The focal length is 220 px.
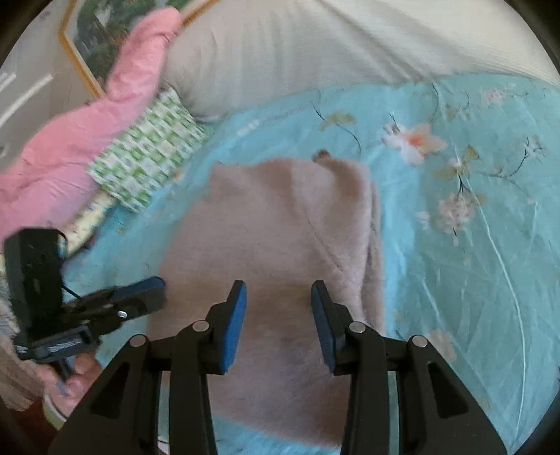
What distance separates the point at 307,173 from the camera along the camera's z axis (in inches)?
8.82

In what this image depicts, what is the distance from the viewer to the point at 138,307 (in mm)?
144

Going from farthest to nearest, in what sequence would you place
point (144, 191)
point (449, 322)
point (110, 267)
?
1. point (144, 191)
2. point (110, 267)
3. point (449, 322)

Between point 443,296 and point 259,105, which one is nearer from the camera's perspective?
point 443,296

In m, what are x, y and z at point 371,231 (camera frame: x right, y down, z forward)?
(0.083, 0.000, 0.179)

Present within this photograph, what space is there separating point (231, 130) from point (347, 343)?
1.878 ft

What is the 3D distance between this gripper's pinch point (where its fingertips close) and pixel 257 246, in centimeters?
6.2

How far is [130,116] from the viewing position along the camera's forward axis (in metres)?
0.445

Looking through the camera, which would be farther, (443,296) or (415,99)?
(415,99)

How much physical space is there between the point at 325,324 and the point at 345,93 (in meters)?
0.470

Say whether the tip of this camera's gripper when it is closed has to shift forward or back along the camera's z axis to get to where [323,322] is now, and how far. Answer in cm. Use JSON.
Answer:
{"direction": "back", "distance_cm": 4.0}

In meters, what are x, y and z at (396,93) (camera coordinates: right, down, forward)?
(0.243, -0.285, 0.326)

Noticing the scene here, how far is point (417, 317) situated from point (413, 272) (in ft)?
0.148

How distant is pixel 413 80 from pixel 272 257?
0.505 metres

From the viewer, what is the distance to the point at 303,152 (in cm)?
35.2

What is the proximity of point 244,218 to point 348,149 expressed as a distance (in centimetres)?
21.0

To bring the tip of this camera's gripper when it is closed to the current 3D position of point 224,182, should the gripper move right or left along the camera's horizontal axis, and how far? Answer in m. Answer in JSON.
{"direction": "left", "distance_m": 0.069}

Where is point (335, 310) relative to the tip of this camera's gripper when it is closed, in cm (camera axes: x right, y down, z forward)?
(2.5, -0.1, -3.8)

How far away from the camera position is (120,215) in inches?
21.79

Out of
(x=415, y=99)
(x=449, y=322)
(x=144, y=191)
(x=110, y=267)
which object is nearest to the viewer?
(x=449, y=322)

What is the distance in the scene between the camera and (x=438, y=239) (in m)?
0.177

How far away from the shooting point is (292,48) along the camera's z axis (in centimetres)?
38.2

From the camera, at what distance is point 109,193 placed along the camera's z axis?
18.34 inches

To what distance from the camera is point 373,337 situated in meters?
0.071

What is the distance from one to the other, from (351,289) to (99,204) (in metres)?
0.698

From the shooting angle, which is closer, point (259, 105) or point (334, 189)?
point (334, 189)

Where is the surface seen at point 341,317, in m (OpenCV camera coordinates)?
(0.028, 0.038, 0.088)
